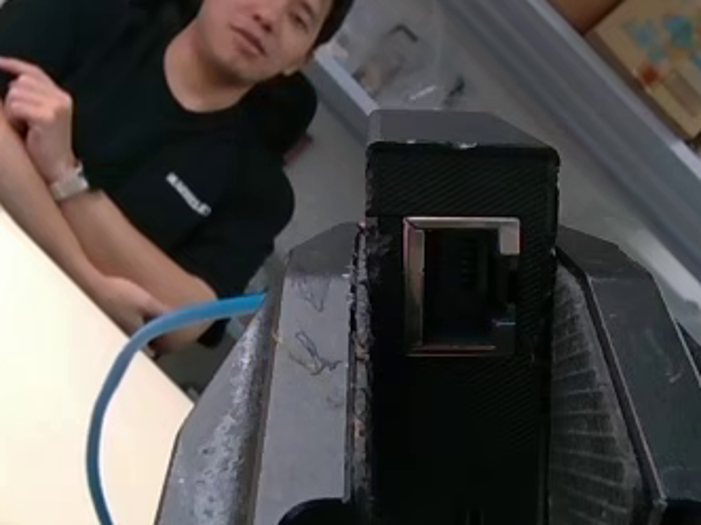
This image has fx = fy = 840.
- the surface at [182, 110] depth value: 1.054 metres
- pixel of the box: [457, 418]
- the surface at [277, 5] compared to the surface at [421, 144], nearer: The surface at [421, 144]
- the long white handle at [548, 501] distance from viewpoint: Not in frame
